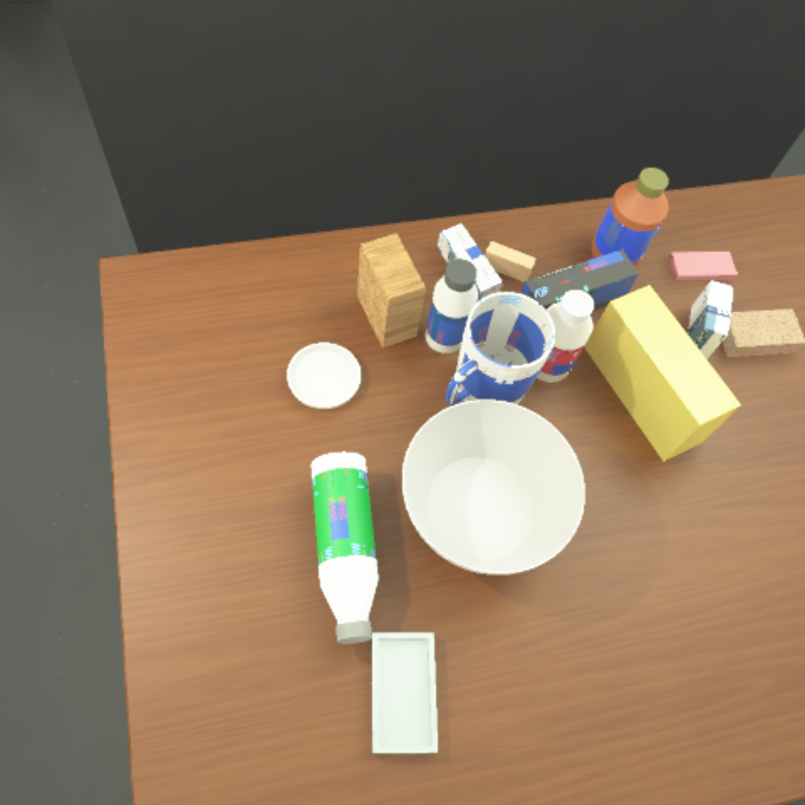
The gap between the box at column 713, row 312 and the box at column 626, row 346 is 5.1 centimetres.
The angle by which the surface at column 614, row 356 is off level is 90 degrees.
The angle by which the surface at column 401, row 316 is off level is 90 degrees.
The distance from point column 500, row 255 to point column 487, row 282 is 4.2 centimetres.
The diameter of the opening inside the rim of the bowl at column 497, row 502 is 16.1 centimetres.
